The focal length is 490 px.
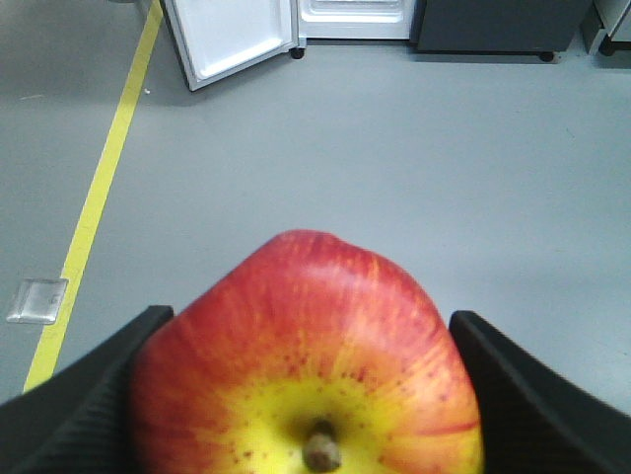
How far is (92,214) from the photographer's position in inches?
51.08

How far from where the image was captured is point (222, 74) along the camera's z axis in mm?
1469

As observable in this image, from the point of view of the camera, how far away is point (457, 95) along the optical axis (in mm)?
1502

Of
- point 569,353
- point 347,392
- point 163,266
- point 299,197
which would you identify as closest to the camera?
point 347,392

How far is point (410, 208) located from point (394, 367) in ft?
4.018

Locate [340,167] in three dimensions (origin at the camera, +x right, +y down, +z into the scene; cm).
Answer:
(7.5, -15.6, 136.4)

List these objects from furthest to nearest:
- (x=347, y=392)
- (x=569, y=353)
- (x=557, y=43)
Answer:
(x=557, y=43)
(x=569, y=353)
(x=347, y=392)

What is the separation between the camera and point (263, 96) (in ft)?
4.966

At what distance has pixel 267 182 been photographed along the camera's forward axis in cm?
134.2

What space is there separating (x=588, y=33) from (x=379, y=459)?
1.888m

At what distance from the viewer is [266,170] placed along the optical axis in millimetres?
1364

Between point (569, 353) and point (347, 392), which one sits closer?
point (347, 392)

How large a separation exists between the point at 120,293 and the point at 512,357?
1202mm

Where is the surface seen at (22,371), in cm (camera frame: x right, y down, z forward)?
(-64.5, 33.0, 108.7)

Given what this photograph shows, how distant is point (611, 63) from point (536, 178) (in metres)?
0.570

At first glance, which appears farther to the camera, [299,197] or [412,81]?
[412,81]

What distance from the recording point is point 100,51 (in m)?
1.634

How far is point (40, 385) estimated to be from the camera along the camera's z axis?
0.295 ft

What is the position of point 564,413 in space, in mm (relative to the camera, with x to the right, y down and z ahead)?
(40, 30, 78)

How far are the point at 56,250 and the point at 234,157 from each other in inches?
20.32

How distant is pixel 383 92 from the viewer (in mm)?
1515

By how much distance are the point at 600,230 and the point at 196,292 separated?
102.9 cm

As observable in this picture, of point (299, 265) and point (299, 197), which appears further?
point (299, 197)
